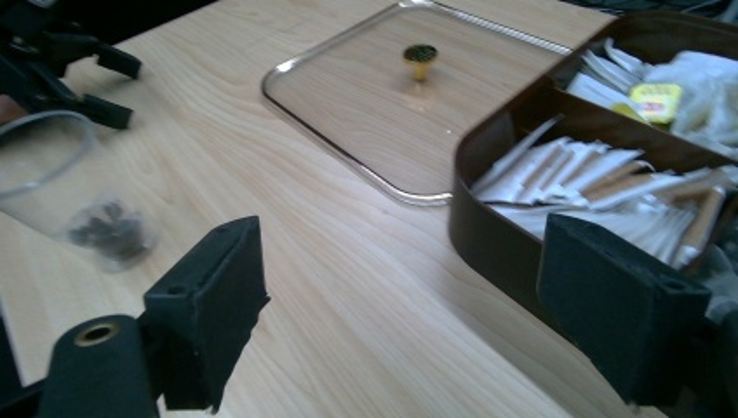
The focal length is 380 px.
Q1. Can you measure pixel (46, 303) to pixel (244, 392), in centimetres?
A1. Roughly 16.0 centimetres.

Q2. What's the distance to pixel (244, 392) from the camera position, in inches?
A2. Roughly 8.1 inches.

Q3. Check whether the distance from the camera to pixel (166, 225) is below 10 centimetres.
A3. Nope.

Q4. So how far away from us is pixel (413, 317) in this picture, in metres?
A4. Roughly 0.223 metres.

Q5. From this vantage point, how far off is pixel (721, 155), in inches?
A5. Roughly 8.2 inches.

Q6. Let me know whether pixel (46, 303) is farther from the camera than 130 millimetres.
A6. Yep.

